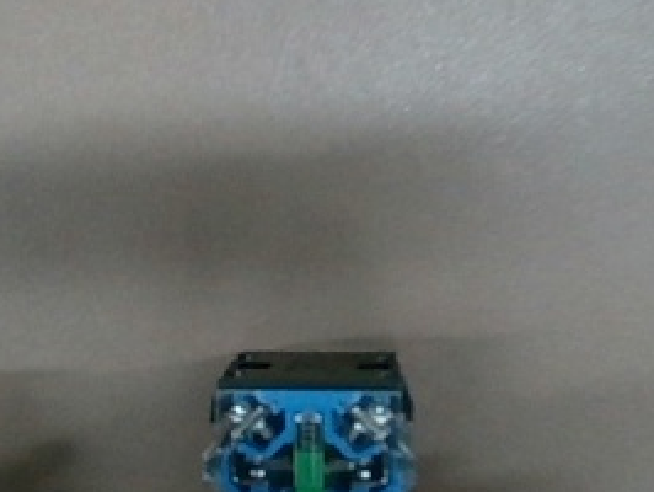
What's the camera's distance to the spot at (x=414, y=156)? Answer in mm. approximately 194 millimeters
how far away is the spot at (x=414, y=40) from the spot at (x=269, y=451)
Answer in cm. approximately 8.5 centimeters
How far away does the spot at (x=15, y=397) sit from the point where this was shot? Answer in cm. approximately 20.3 centimeters
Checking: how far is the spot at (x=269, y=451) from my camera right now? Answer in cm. approximately 17.6 centimeters
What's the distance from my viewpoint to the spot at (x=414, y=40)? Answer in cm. approximately 19.1 centimeters
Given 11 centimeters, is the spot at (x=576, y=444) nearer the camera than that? no
